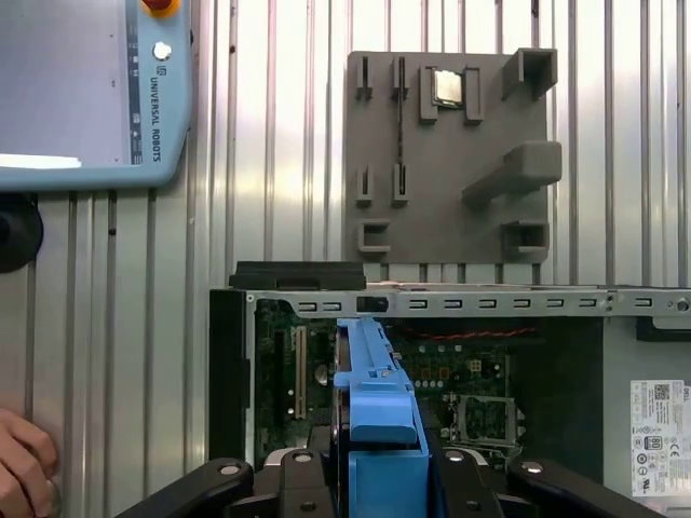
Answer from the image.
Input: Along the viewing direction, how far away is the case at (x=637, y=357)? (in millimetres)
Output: 286
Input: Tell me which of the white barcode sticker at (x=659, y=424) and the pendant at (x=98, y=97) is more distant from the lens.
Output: pendant
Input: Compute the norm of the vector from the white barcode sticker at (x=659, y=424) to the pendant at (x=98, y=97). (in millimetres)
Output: 534
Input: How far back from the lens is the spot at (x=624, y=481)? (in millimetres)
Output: 284
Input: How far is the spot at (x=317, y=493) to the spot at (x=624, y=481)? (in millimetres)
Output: 289
